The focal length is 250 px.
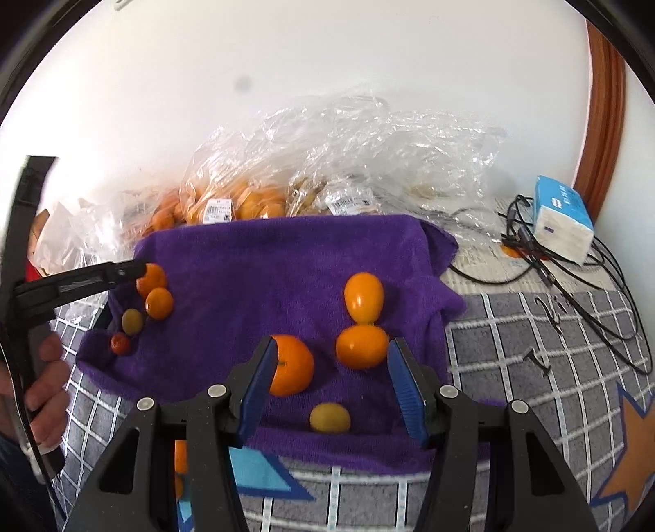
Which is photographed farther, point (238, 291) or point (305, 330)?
point (238, 291)

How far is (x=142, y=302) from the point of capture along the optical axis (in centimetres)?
22.9

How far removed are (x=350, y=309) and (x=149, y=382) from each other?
19.2cm

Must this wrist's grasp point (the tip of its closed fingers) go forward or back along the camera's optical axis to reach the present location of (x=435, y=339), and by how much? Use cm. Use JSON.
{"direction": "forward", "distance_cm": 2.1}

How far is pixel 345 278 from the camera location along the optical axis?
0.755 ft

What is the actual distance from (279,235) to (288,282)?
56mm

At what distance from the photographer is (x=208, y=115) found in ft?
0.99

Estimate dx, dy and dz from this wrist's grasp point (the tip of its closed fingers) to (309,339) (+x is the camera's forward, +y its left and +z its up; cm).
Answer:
(6.1, 1.9, -1.0)

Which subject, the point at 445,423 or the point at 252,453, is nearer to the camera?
the point at 445,423

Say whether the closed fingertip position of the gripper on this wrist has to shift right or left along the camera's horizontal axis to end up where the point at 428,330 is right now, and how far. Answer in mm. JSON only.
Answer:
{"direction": "right", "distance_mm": 63}

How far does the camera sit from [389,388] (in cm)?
15.6

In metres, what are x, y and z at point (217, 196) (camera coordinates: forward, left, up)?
(0.317, 0.162, 0.117)

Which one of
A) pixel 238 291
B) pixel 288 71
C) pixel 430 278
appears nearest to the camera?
pixel 430 278

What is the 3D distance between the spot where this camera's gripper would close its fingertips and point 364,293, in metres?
0.07

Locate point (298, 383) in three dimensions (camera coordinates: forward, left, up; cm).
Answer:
(14.6, 2.1, -6.5)

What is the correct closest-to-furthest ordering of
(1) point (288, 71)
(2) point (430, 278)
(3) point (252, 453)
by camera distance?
(3) point (252, 453) → (2) point (430, 278) → (1) point (288, 71)

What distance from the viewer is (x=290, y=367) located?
0.14m

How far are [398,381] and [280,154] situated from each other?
0.32 metres

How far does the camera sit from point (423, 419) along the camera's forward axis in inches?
2.60

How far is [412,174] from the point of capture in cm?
28.4

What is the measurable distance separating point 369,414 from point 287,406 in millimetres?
56

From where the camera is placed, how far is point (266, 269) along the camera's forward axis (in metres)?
0.25

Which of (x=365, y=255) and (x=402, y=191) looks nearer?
(x=365, y=255)

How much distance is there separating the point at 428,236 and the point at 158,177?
1.597 feet

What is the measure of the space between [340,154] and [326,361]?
24.5 cm

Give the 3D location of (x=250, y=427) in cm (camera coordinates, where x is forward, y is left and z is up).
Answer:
(6.9, 2.7, -4.9)

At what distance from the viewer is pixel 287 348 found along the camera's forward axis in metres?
0.15
